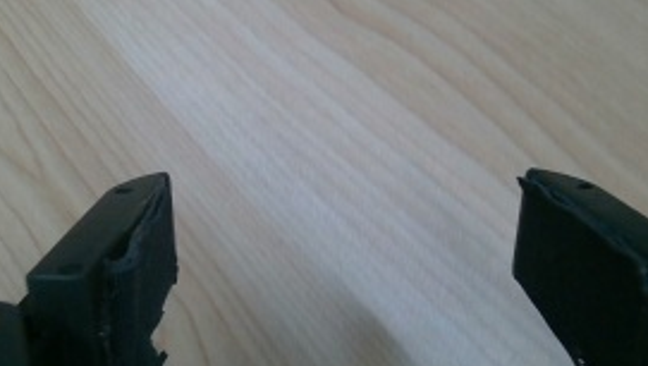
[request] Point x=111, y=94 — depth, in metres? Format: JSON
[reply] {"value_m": 0.145}
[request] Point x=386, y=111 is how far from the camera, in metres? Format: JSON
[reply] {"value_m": 0.162}
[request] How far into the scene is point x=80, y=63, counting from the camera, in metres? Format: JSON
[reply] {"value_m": 0.147}
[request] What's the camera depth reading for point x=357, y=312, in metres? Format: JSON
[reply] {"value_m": 0.133}
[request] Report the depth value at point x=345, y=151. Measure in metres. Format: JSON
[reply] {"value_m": 0.152}
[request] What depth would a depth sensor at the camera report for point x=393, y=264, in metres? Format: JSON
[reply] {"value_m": 0.140}
